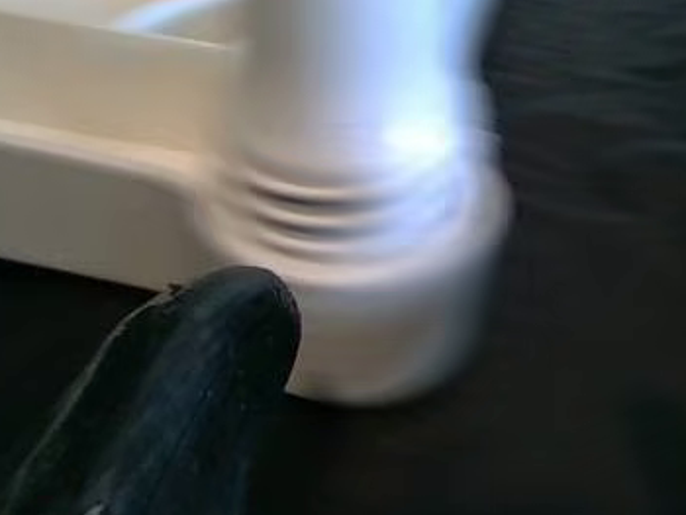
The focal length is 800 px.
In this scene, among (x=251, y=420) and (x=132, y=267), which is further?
(x=132, y=267)

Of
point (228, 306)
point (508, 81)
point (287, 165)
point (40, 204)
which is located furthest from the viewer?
point (508, 81)

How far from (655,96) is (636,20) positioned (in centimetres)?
6.7

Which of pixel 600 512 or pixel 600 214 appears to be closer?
pixel 600 512

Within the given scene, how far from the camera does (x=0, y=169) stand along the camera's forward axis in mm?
179

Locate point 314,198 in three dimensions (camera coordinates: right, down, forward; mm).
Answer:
(-4, -10, 131)

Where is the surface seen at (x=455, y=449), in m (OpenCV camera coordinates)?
(0.021, 0.034, 0.143)

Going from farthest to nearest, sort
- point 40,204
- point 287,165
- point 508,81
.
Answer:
point 508,81
point 40,204
point 287,165

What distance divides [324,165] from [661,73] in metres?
0.196

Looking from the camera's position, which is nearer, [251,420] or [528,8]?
[251,420]

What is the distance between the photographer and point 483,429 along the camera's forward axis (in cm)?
14.7

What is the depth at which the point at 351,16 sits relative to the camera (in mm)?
115

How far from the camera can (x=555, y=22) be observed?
30.8 centimetres

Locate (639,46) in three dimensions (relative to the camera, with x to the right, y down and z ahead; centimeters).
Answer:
(11.6, -8.3, 29.1)

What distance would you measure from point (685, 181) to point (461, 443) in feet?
0.395

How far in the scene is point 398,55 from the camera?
0.120m

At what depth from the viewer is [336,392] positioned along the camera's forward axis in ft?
0.498

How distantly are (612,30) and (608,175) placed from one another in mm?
112

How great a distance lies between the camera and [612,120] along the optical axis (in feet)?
0.809

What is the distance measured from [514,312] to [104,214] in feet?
0.296

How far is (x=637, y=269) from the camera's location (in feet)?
0.594

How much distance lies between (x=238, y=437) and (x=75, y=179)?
106 mm

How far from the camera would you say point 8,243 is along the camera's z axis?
192mm
